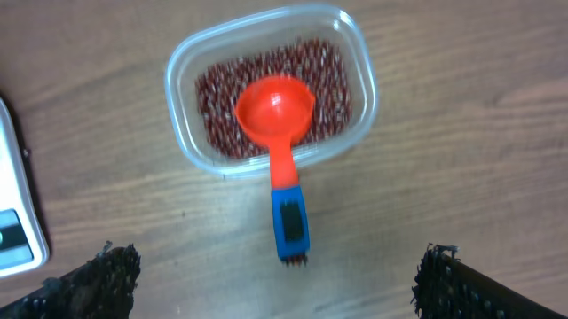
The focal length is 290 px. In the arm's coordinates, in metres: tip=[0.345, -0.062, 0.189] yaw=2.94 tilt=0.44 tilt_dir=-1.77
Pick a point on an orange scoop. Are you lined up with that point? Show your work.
Orange scoop: pixel (275, 103)
Going straight down, the gripper lands at: (282, 211)
Error right in the image ≈ -0.006 m
Error up in the image ≈ 0.086 m
Image right, in the arm's axes = (cos(yaw), sin(yaw)) = (cos(2.94), sin(2.94)) = (-0.980, 0.200)
Image up, in the arm's axes = (-sin(yaw), cos(yaw)) = (-0.200, -0.980)
Move = error right × image right + error up × image up = -0.006 × (-0.980, 0.200) + 0.086 × (-0.200, -0.980) = (-0.011, -0.085) m
Goal = tip + move = (0.345, -0.062) + (-0.011, -0.085) = (0.334, -0.147) m
Length of the move = √((-0.011)² + (-0.085)²) = 0.086 m
Lined up (within 0.02 m)? 0.086 ≥ 0.02, so no
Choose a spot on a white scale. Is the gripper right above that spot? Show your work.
White scale: pixel (24, 252)
Going straight down, the gripper lands at: (282, 211)
Error right in the image ≈ -0.253 m
Error up in the image ≈ -0.057 m
Image right, in the arm's axes = (cos(yaw), sin(yaw)) = (cos(2.94), sin(2.94)) = (-0.980, 0.200)
Image up, in the arm's axes = (-sin(yaw), cos(yaw)) = (-0.200, -0.980)
Move = error right × image right + error up × image up = -0.253 × (-0.980, 0.200) + (-0.057) × (-0.200, -0.980) = (0.259, 0.005) m
Goal = tip + move = (0.345, -0.062) + (0.259, 0.005) = (0.604, -0.057) m
Length of the move = √(0.259² + 0.005²) = 0.259 m
Lined up (within 0.02 m)? 0.259 ≥ 0.02, so no
